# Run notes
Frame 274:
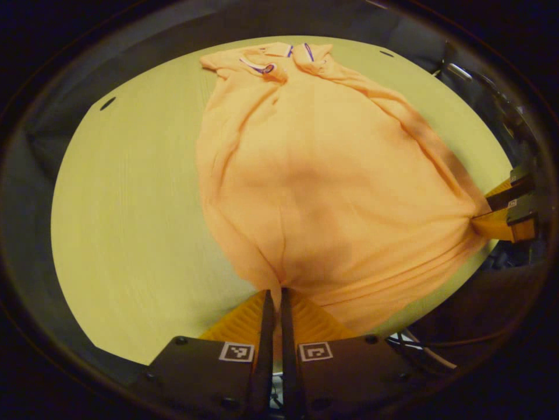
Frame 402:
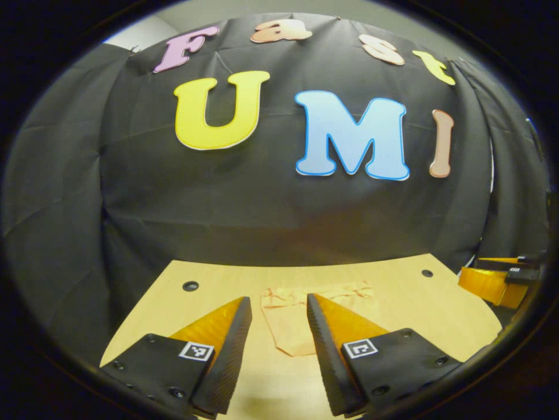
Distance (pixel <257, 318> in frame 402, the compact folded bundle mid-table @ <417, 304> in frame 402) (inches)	19.9
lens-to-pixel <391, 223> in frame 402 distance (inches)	25.1
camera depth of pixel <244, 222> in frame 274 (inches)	6.2
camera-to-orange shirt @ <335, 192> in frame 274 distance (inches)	6.4
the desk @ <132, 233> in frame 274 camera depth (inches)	6.2
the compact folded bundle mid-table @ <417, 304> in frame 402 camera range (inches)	15.5
